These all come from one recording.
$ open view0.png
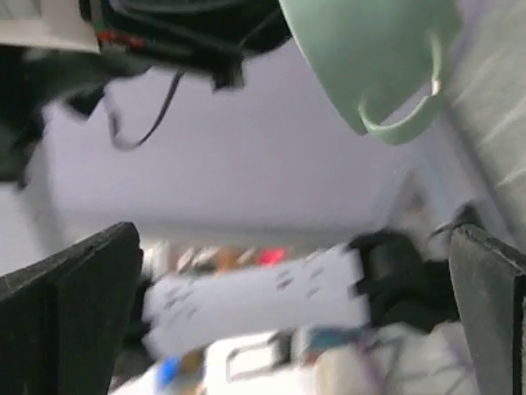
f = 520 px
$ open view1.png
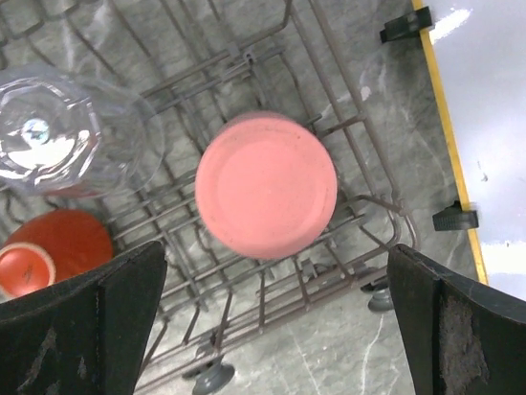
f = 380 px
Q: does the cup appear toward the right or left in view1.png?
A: left
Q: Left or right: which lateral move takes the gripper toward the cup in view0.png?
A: right
